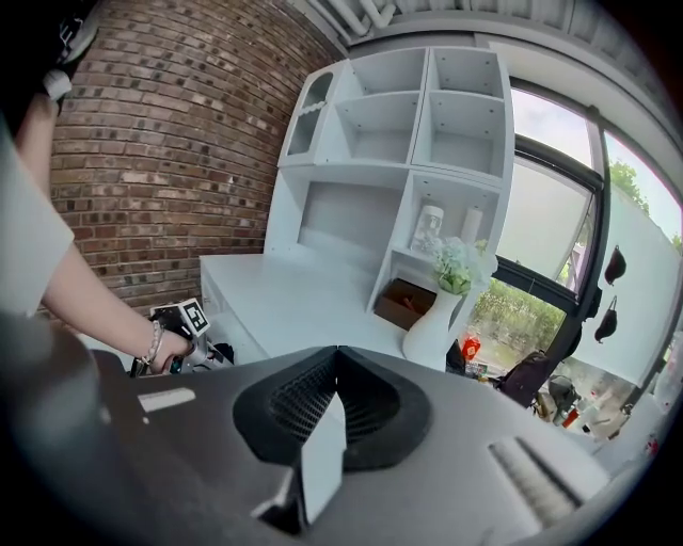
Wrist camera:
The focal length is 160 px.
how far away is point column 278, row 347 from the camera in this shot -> ~324 mm.
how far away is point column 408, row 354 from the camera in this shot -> ~373 mm.
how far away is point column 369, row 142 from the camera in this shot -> ~711 mm.
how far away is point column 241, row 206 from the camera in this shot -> ~802 mm.
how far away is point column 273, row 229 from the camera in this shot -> ~885 mm.
